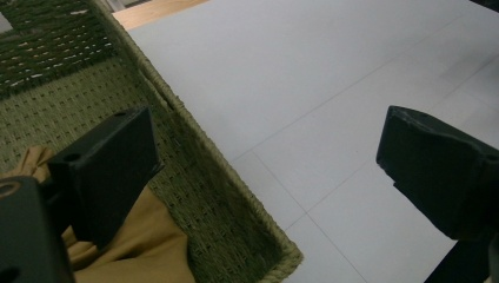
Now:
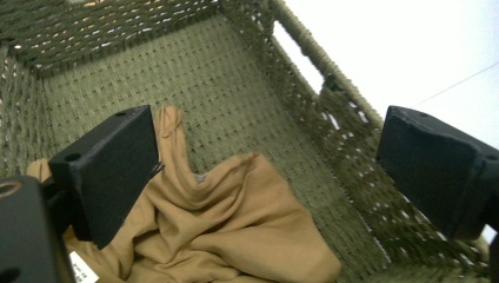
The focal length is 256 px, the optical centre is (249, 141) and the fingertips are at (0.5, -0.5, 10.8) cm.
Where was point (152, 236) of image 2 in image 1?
out of view
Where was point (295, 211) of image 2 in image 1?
[171, 237]
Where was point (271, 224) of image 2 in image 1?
[146, 254]
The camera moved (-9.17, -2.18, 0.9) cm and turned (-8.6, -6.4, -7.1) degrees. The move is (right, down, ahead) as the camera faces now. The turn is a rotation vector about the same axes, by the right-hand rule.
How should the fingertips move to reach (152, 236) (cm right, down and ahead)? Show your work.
Same point in image 1: out of view, so can't triangulate
Depth by eye ≈ 21.3 cm
Right of the camera = (x − centre x) × depth / focal length = (152 − 249) × 21.3 / 256 = -8.1 cm
Down from the camera = (y − centre y) × depth / focal length = (236 − 141) × 21.3 / 256 = 7.9 cm
From the fingertips = (right, down, depth) − fingertips = (-8.1, 7.9, 21.3) − (0.5, -0.5, 10.8) = (-8.6, 8.4, 10.5) cm
If I closed now, would that point be between the fingertips? no
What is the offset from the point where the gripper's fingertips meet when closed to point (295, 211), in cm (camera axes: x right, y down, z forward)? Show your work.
Same point in image 1: (171, 237)
Lens distortion: small
Without the rotation = (171, 237) rotated by (8.6, 6.4, 7.1) degrees = (196, 185)
Parallax in x = 196 − 295 = -99 px
Pixels from centre = 196 − 249 = -53 px
Depth = (focal length × move right − pixels from centre × move ahead) / parallax = (256 × (-9.17) − (-53) × 0.9) / (-99) = (-2347.52 − (-47.7)) / (-99) = -2299.82 / (-99) = 23.2 cm
Right of the camera = (x − centre x) × depth / focal length = (295 − 249) × 23.2 / 256 = 4.2 cm
Down from the camera = (y − centre y) × depth / focal length = (211 − 141) × 23.2 / 256 = 6.3 cm
From the fingertips = (right, down, depth) − fingertips = (4.2, 6.3, 23.2) − (0.5, -0.5, 10.8) = (3.7, 6.8, 12.4) cm
If I closed now, would that point be between the fingertips? no
